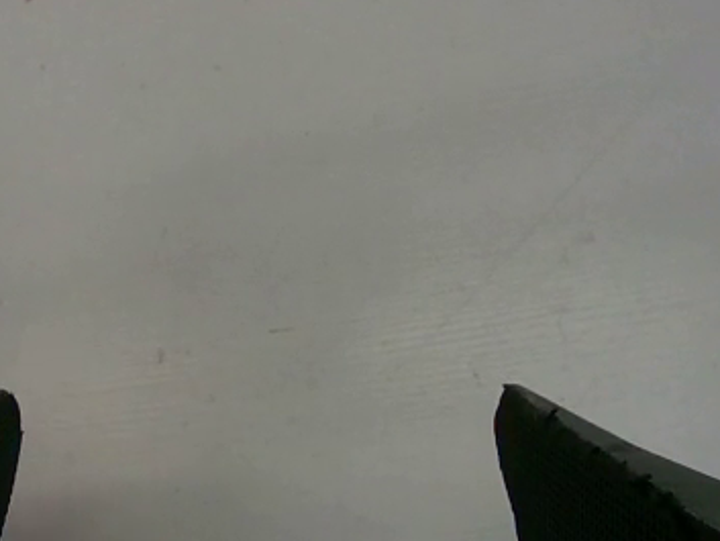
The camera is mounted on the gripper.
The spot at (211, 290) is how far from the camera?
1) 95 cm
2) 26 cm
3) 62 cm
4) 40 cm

4

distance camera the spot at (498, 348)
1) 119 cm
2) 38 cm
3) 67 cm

2

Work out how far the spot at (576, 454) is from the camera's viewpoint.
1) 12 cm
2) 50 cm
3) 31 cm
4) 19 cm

1

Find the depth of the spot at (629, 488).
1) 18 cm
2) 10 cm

2

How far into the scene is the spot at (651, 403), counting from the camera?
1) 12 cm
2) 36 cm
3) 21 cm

2

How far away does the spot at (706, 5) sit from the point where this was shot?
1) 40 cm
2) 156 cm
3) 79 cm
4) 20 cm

1

